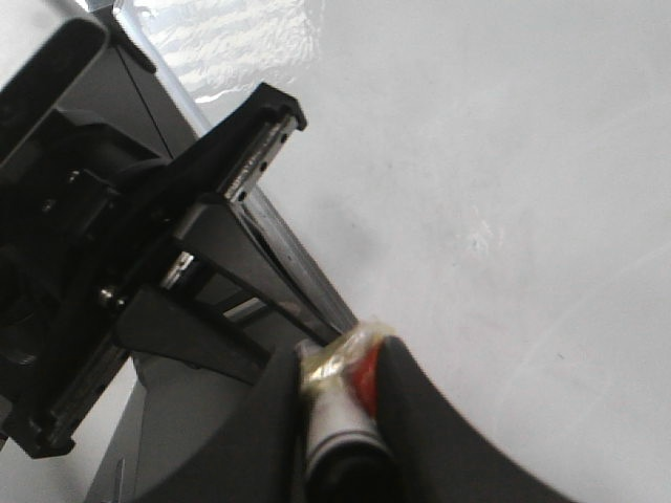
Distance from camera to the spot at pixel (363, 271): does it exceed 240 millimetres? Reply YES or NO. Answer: YES
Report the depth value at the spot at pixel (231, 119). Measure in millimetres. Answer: 192 millimetres
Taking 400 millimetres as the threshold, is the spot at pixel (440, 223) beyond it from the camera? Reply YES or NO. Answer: NO
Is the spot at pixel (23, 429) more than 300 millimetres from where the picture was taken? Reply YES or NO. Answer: NO
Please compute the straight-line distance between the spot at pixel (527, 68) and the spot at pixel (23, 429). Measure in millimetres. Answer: 265 millimetres
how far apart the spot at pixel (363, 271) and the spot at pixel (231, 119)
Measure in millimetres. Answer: 141 millimetres
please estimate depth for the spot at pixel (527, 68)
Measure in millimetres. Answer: 257 millimetres
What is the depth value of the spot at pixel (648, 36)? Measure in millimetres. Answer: 220 millimetres
